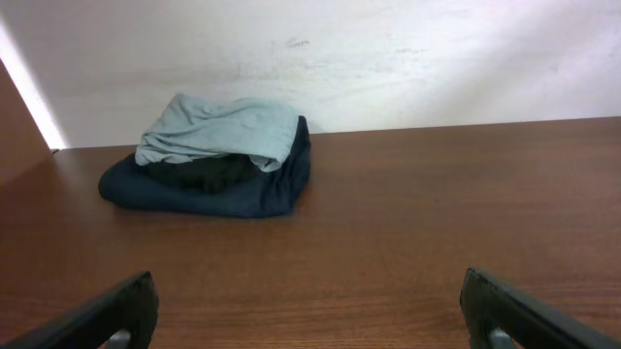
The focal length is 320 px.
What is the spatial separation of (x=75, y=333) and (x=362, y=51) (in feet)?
1.84

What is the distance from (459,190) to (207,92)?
1.525ft

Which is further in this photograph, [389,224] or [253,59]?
[253,59]

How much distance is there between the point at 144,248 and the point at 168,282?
7.4 cm

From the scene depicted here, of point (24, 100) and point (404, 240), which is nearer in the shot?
point (404, 240)

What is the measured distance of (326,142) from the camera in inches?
23.15

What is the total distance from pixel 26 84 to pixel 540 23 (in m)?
0.93

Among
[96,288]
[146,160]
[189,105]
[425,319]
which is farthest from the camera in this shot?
[189,105]

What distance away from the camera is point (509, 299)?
73mm

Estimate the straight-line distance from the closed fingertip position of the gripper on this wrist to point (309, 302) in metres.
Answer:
0.21

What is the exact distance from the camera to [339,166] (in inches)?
19.82

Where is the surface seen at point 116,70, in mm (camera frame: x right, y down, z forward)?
(-357, -193, 575)

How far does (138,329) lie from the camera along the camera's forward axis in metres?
0.09

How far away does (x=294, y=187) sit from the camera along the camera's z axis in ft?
1.38

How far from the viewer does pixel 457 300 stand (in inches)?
10.97

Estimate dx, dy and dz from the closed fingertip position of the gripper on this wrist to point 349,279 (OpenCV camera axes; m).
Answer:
(0.039, 0.068, 0.212)

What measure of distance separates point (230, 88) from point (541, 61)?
0.56 meters

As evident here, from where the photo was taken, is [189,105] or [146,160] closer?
[146,160]

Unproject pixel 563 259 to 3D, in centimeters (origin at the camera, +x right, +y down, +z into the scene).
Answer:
(25.0, 8.3, 30.9)

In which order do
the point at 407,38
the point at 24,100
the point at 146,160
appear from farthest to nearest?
the point at 24,100 → the point at 407,38 → the point at 146,160

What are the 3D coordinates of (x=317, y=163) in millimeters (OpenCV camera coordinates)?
(11, -19, 518)

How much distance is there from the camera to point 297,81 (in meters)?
0.58

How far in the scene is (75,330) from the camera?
2.50 inches

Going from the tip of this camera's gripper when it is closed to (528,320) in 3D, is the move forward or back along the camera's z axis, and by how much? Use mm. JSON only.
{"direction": "back", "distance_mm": 28}

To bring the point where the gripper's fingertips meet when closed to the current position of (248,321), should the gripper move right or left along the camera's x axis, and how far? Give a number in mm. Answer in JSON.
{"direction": "left", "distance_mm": 53}

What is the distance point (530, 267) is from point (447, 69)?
0.38m

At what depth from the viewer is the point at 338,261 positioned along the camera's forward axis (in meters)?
0.33
